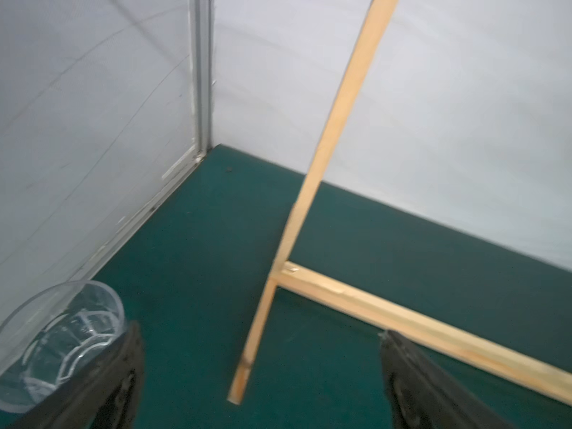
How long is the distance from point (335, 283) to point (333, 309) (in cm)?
4.2

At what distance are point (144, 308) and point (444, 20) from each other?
20.49 inches

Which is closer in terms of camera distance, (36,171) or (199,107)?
(36,171)

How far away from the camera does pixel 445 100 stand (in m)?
0.40

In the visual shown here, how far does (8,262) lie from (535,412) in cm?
59.1

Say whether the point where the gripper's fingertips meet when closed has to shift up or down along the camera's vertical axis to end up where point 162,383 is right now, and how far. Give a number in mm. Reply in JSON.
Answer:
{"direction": "down", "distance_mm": 107}

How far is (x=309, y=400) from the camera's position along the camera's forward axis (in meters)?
0.25

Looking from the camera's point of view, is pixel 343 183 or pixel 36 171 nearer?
pixel 36 171

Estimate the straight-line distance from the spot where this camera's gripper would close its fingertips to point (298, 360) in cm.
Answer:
20.7

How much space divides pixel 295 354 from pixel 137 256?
23.2cm

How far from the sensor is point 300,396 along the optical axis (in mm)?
253

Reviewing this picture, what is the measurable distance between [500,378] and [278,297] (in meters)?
0.27

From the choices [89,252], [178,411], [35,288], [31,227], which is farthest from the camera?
[89,252]

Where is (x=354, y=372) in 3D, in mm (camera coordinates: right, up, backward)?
(75, -164, -281)

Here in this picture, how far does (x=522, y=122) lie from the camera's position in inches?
15.54

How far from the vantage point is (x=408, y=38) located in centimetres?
36.1

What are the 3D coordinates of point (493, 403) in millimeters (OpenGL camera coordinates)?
(226, -195, -295)

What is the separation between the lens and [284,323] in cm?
29.8

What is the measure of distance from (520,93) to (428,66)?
5.12 inches

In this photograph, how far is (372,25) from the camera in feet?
0.47

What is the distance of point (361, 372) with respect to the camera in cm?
28.2

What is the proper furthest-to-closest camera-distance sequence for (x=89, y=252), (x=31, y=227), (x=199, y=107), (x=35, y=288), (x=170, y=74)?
(x=199, y=107), (x=170, y=74), (x=89, y=252), (x=35, y=288), (x=31, y=227)

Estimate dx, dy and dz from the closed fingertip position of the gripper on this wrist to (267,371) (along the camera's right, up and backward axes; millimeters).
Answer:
(-12, -108, -163)

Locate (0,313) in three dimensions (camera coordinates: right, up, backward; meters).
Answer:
(-0.308, -0.101, -0.233)

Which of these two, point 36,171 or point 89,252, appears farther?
point 89,252

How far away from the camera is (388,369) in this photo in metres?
0.10

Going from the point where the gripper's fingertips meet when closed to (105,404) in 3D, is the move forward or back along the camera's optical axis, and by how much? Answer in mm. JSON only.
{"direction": "back", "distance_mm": 24}
